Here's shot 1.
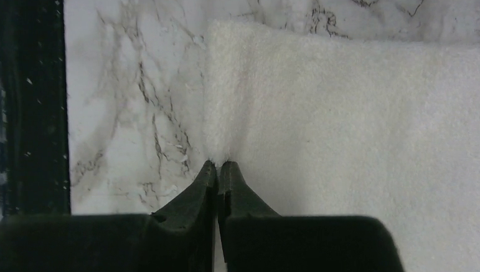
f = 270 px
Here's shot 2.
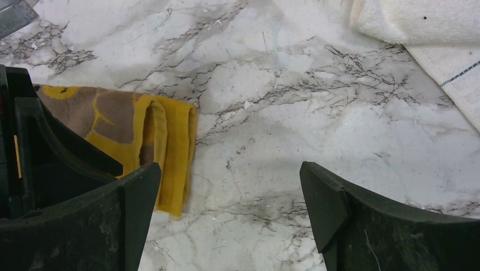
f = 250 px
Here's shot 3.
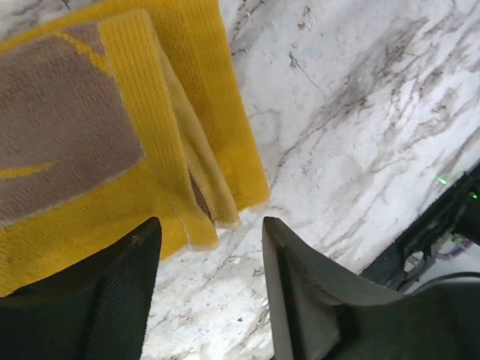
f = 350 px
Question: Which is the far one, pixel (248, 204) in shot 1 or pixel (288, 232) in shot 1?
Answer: It's pixel (248, 204) in shot 1.

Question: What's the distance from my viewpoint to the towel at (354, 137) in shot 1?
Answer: It's about 15.4 cm away.

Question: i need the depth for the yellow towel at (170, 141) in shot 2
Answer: Its depth is about 25.5 cm.

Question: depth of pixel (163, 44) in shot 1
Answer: Roughly 19.5 cm from the viewpoint.

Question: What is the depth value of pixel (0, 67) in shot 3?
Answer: Somewhere near 9.5 cm.

